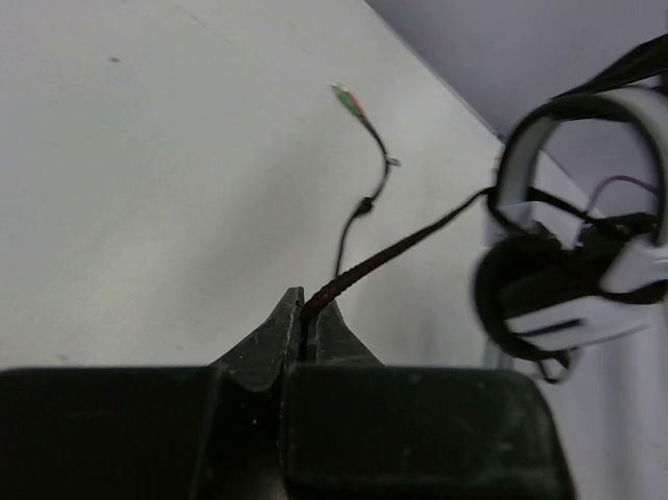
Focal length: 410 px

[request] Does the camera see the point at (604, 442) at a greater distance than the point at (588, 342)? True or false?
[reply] True.
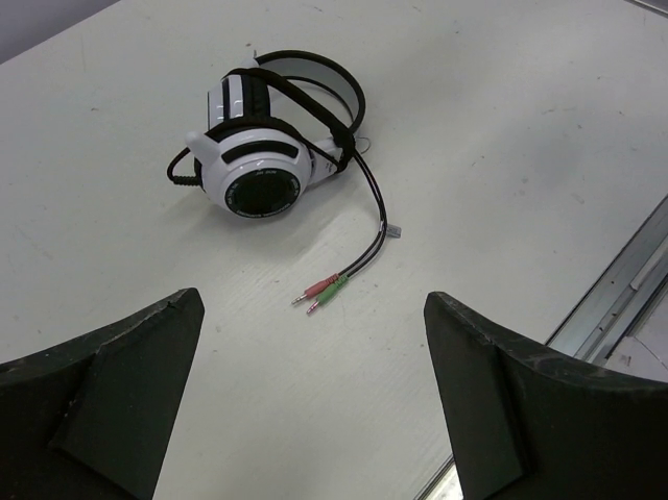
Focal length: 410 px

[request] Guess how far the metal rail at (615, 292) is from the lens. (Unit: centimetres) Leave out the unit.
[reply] 35.3
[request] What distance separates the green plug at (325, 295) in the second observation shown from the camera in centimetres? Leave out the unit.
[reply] 36.2
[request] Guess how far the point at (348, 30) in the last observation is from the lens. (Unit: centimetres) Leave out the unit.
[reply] 52.6
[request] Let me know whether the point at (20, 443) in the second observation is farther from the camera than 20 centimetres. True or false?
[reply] False.
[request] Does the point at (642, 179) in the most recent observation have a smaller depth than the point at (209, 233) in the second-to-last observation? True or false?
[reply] False.
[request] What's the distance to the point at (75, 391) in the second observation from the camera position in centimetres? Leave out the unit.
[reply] 7.7
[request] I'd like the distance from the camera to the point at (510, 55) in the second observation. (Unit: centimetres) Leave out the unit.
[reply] 49.0
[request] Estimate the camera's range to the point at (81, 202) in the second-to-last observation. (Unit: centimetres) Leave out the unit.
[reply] 29.7
